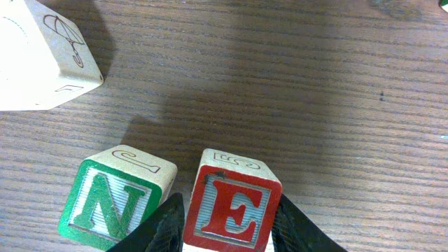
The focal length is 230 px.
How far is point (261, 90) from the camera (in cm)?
10.6
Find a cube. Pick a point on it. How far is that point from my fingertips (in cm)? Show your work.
Where the fingertips would meet: pixel (223, 206), depth ≈ 9.5 cm
Cube: pixel (236, 190), depth ≈ 7.9 cm
Forward = object depth − fingertip depth = 7.9 − 9.5 = -1.6 cm
Right of the fingertips ≈ 0.5 cm
Down from the fingertips ≈ -1.2 cm
Straight-line distance = √(forward² + right² + down²) = √((-1.6)² + 0.5² + (-1.2)²) = 2.1 cm
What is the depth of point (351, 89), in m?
0.107
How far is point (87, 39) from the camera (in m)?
0.101
